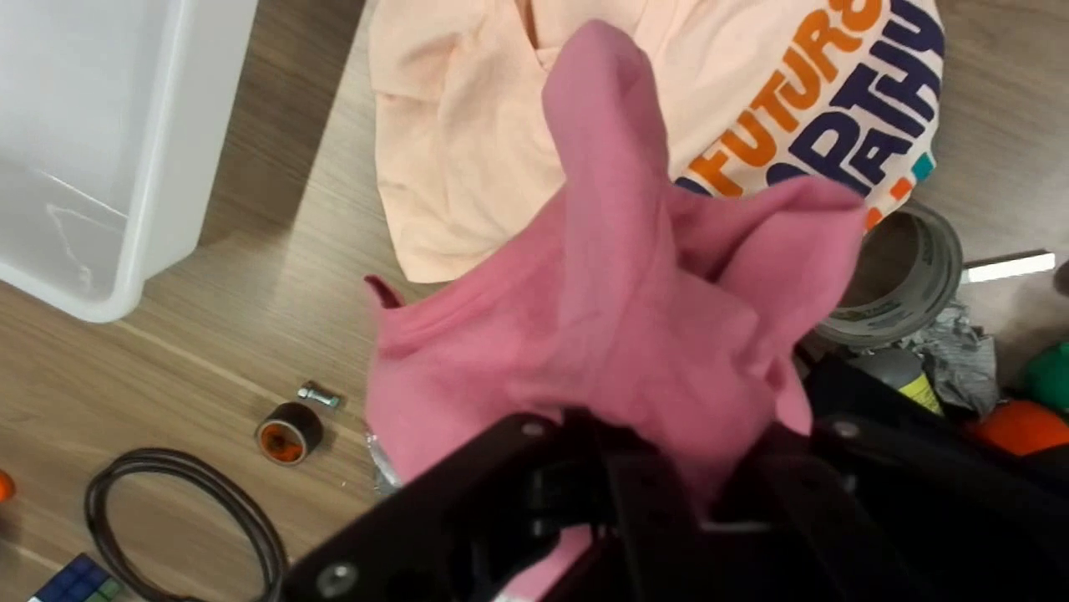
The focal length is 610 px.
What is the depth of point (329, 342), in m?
0.51
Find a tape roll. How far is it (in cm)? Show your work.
Pixel: (870, 324)
Edge pixels: (860, 347), (948, 221)
Size in the image = sqrt((948 - 860)**2 + (347 - 221)**2) = 154 px
Physical size ~ 9.1 cm
Distance from the camera = focal length * physical size / size in the image = 610 * 9.1 / 154 = 36.0 cm
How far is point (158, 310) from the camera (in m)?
0.53
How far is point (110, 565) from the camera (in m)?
0.67
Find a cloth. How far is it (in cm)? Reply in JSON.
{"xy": [636, 312], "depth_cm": 12.7}
